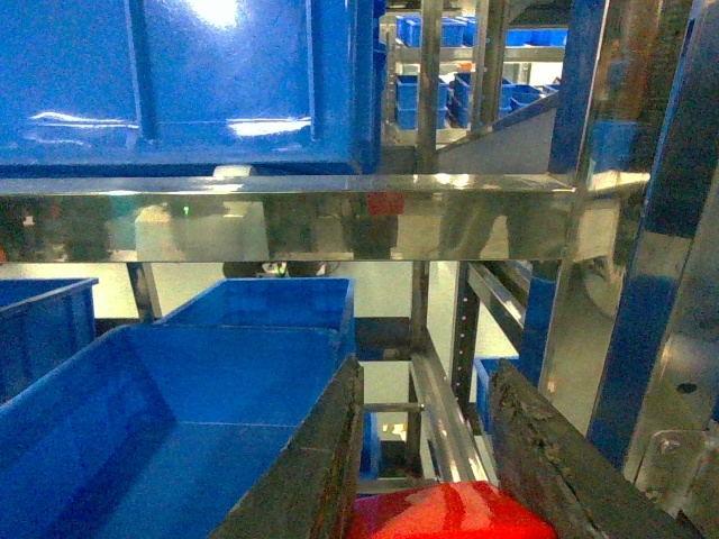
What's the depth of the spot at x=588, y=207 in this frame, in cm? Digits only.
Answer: 22.6
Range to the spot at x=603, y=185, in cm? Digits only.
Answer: 22.1
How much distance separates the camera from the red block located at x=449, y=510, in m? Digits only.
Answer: 0.072
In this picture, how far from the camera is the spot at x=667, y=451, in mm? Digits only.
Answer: 310
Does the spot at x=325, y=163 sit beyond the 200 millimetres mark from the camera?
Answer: yep
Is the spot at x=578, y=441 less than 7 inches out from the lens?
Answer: yep
